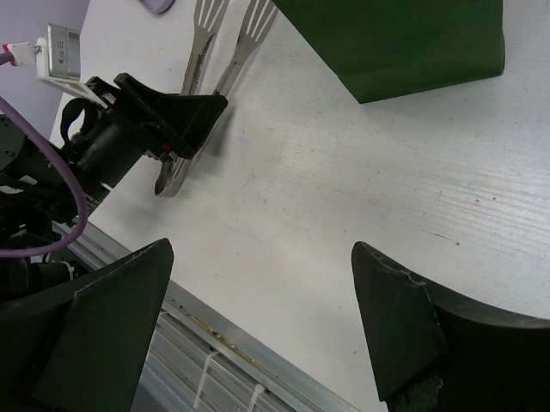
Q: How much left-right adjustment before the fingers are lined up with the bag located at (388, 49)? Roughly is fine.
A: 8 cm right
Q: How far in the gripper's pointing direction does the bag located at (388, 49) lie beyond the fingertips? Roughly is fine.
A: 15 cm
